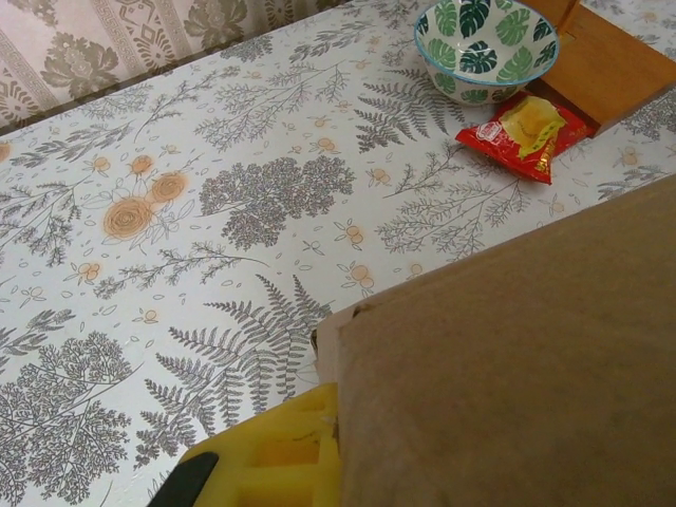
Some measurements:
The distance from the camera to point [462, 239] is 323 millimeters.
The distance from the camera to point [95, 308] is 303 millimeters.
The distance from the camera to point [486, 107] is 388 millimeters.
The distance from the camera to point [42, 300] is 307 millimeters.
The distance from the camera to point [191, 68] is 426 millimeters.
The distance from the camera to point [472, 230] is 326 millimeters.
